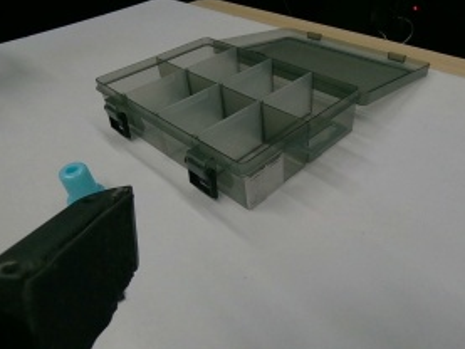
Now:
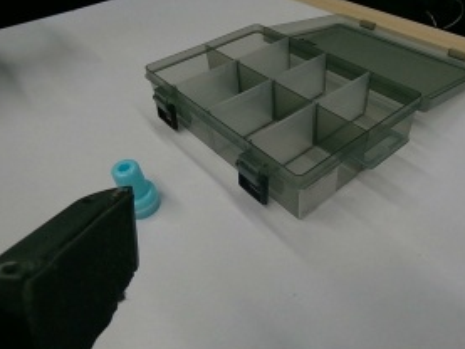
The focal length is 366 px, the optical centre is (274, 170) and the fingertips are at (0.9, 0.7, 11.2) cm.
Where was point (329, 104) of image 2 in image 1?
[274, 102]
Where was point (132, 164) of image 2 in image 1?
[80, 166]
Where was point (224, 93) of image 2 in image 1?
[173, 98]
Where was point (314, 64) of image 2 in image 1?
[261, 69]
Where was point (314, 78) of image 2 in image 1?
[262, 82]
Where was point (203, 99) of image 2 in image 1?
[152, 104]
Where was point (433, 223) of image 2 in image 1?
[377, 204]
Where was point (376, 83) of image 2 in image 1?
[319, 82]
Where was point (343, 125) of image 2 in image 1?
[291, 123]
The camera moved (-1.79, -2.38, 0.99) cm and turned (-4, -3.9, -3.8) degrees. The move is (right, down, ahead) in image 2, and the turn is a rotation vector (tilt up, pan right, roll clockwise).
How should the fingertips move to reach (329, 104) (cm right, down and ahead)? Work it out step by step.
Same point in image 1: (274, 102)
Lens distortion: small
With the camera's turn undone = (274, 102) rotated by (4, 3.9, 3.8) degrees = (305, 76)
Parallax in y = 76 - 104 = -28 px
Pixels from centre = 76 - 170 = -94 px
Depth = (focal length * move down - pixels from centre * move ahead) / parallax = (366 * (-2.38) - (-94) * 0.99) / (-28) = (-871.08 - (-93.06)) / (-28) = -778.02 / (-28) = 27.8 cm
Right of the camera = (x - centre x) * depth / focal length = (329 - 274) * 27.8 / 366 = 4.2 cm
Down from the camera = (y - centre y) * depth / focal length = (104 - 170) * 27.8 / 366 = -5.0 cm
Offset = (right, down, depth) - fingertips = (4.2, -5.0, 27.8) - (0.9, 0.7, 11.2) = (3.3, -5.7, 16.6) cm
Would the fingertips close on that exact spot? no
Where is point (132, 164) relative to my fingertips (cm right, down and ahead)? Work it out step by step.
Same point in image 1: (80, 166)
Lens distortion: small
With the camera's turn undone = (80, 166) rotated by (4, 3.9, 3.8) degrees = (112, 129)
Parallax in y = 129 - 164 = -35 px
Pixels from centre = 129 - 170 = -41 px
Depth = (focal length * move down - pixels from centre * move ahead) / parallax = (366 * (-2.38) - (-41) * 0.99) / (-35) = (-871.08 - (-40.59)) / (-35) = -830.49 / (-35) = 23.7 cm
Right of the camera = (x - centre x) * depth / focal length = (132 - 274) * 23.7 / 366 = -9.2 cm
Down from the camera = (y - centre y) * depth / focal length = (164 - 170) * 23.7 / 366 = -0.4 cm
Offset = (right, down, depth) - fingertips = (-9.2, -0.4, 23.7) - (0.9, 0.7, 11.2) = (-10.1, -1.1, 12.5) cm
Would the fingertips close on that exact spot? no
